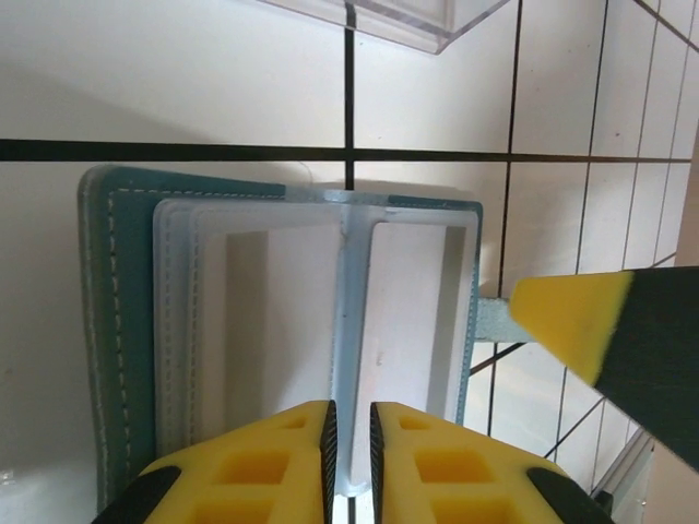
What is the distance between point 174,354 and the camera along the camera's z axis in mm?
85

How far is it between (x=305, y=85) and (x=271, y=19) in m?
0.02

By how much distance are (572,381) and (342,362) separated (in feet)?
0.81

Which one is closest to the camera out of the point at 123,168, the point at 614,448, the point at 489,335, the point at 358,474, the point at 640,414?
the point at 123,168

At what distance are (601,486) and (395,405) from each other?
445 millimetres

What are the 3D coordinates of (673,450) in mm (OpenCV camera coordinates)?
(87, 50, 114)

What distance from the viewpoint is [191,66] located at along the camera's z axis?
0.319 ft

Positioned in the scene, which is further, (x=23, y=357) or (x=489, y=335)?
(x=489, y=335)

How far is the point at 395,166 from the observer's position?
148 mm

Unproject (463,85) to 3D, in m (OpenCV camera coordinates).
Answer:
(0.045, -0.069, 0.166)

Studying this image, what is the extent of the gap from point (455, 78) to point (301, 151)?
0.255 feet

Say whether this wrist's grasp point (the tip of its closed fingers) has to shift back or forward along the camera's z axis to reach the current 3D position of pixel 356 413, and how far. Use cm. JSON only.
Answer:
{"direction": "forward", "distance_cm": 4.0}

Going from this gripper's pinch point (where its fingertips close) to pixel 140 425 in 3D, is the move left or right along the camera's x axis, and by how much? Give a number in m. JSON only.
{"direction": "left", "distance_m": 0.043}

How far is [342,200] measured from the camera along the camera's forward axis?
0.13 meters

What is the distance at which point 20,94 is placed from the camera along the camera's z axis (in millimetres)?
78

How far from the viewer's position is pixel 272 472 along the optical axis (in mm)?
71

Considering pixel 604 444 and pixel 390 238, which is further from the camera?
pixel 604 444

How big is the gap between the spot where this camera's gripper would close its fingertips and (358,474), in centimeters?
5.7

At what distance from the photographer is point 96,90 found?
0.280 feet

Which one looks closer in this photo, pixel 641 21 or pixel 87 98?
pixel 87 98

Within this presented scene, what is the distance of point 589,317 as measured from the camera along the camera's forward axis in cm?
12.8

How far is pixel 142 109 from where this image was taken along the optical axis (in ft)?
0.30

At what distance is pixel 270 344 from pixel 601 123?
0.865ft

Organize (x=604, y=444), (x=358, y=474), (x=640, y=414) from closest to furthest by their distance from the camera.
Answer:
1. (x=640, y=414)
2. (x=358, y=474)
3. (x=604, y=444)

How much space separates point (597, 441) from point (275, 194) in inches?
15.82

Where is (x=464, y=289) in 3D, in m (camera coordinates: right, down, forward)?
(0.045, 0.010, 0.165)

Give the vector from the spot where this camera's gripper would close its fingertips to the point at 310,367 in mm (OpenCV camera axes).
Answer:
(-11, -6, 23)
